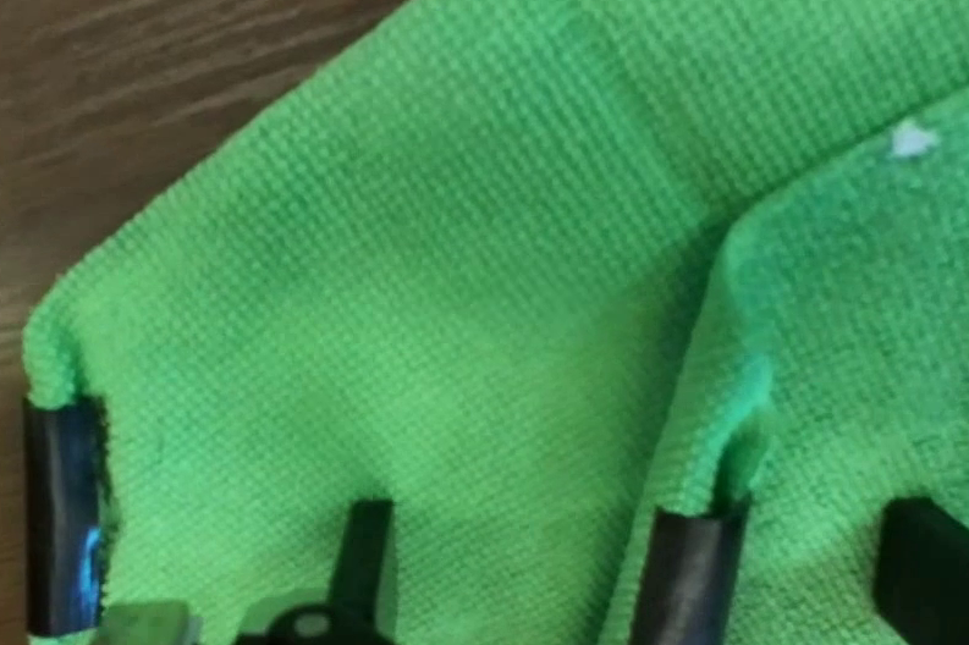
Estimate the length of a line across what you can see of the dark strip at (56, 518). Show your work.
Physical span: about 1.2 cm
Opposite edges: (27, 519), (99, 518)
Apparent span = sqrt((99 - 27)^2 + (519 - 518)^2) = 72 px
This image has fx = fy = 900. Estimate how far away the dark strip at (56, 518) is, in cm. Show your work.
Depth = focal length * physical span / apparent span = 900 * 1.2 / 72 = 15.0 cm
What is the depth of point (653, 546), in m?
0.15
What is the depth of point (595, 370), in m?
0.15
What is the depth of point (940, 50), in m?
0.13
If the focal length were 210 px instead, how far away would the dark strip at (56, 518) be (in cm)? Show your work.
Depth = focal length * physical span / apparent span = 210 * 1.2 / 72 = 3.5 cm
